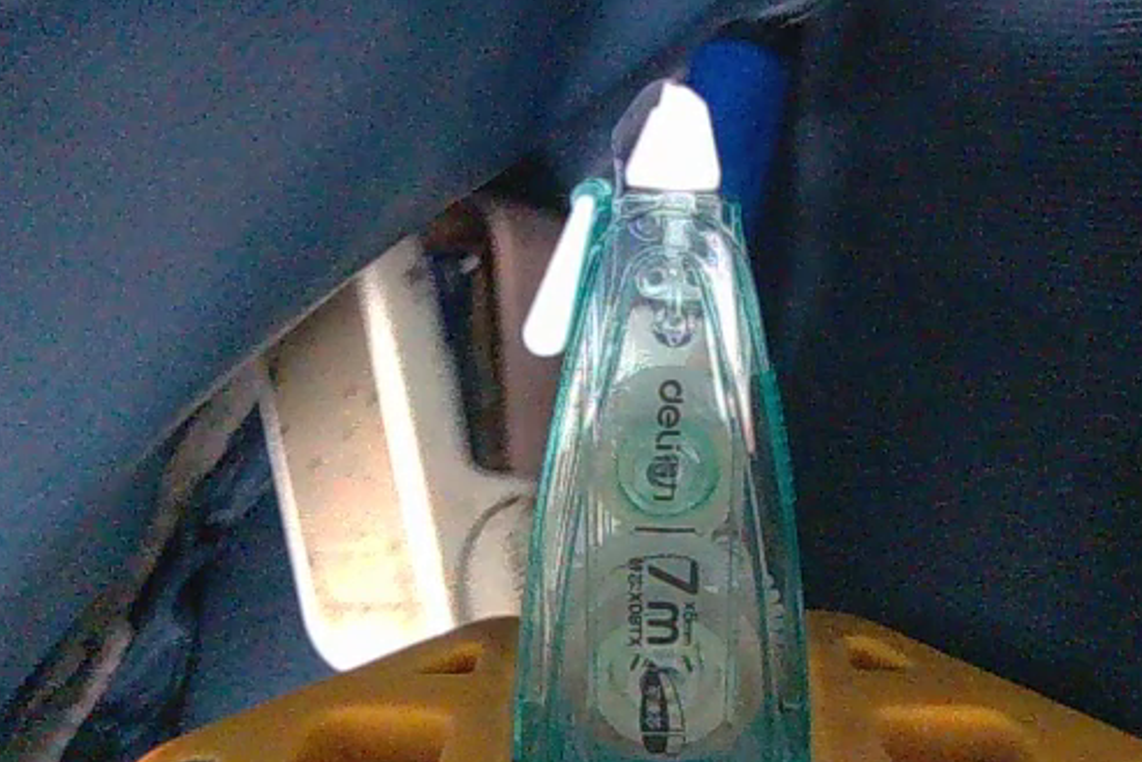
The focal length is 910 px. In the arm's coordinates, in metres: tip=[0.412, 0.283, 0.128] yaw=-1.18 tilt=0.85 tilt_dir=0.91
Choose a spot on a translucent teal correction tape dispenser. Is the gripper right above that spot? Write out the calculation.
Translucent teal correction tape dispenser: at (663, 552)
Where the gripper would land: (681, 684)
Offset right in the picture ≈ 0.007 m
Offset up in the picture ≈ 0.012 m
Picture right, in the arm's axes = (cos(yaw), sin(yaw)) = (cos(-1.18), sin(-1.18)) = (0.381, -0.925)
Picture up, in the arm's axes = (-sin(yaw), cos(yaw)) = (0.925, 0.381)
Move = offset right × picture right + offset up × picture up = 0.007 × (0.381, -0.925) + 0.012 × (0.925, 0.381) = (0.014, -0.002) m
Goal = tip + move = (0.412, 0.283) + (0.014, -0.002) = (0.426, 0.281) m
Length of the move = √(0.014² + (-0.002)²) = 0.014 m
Lined up (within 0.02 m)? 0.014 < 0.02, so yes
